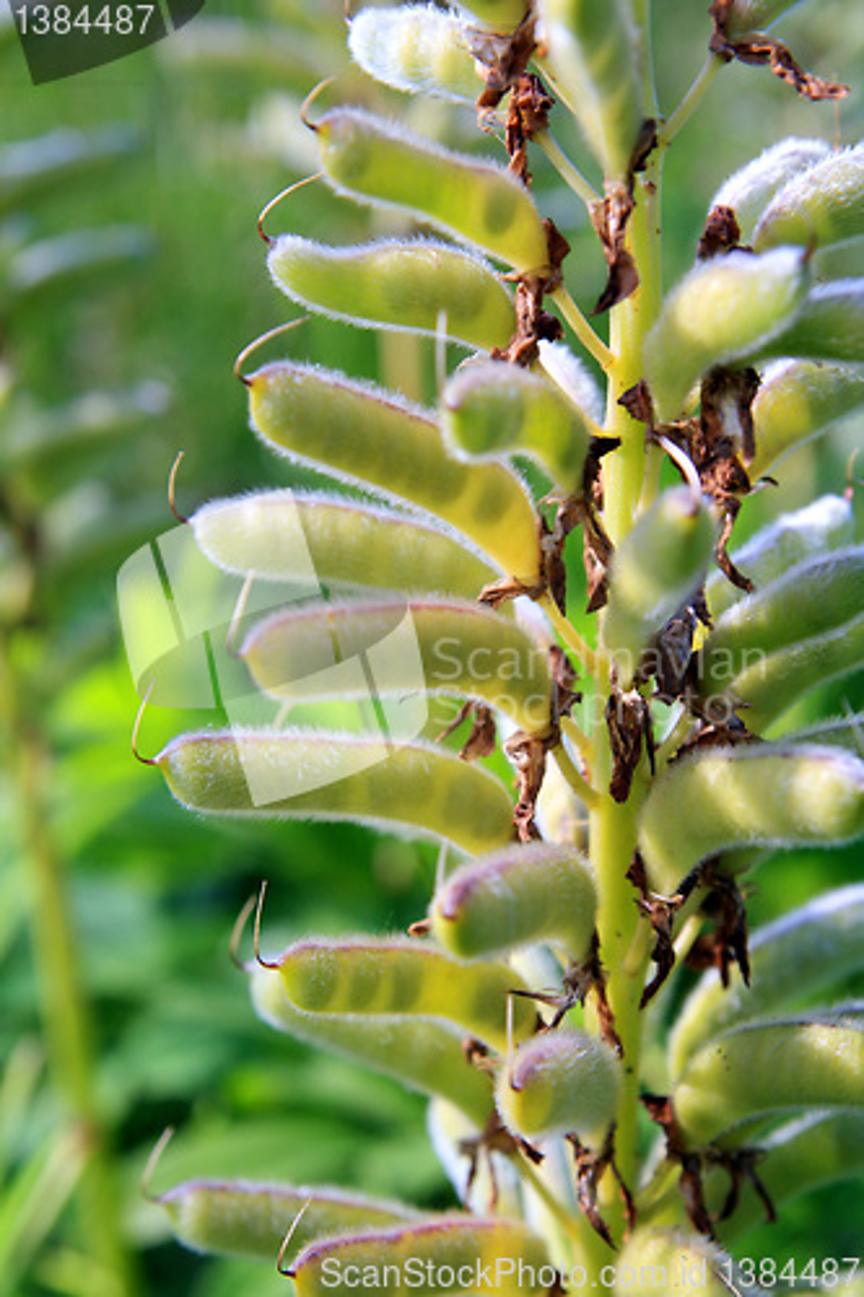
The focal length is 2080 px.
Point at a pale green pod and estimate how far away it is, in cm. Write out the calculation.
Location: (338, 782)
Opposite edges: (156, 758), (512, 808)
Size in the image = sqrt((512 - 156)^2 + (808 - 758)^2) = 359 px
Actual size: about 3.8 cm
Distance = focal length * actual size / size in the image = 2080 * 3.8 / 359 = 22.0 cm
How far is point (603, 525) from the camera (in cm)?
22.3
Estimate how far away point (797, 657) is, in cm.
22.4
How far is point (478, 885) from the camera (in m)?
0.201
